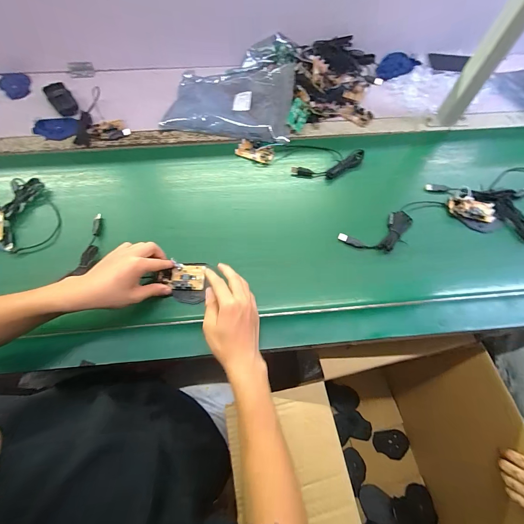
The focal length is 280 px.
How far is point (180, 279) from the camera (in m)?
0.486
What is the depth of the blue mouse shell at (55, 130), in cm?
67.0
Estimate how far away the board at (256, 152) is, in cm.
61.1
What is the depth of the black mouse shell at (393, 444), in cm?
84.5
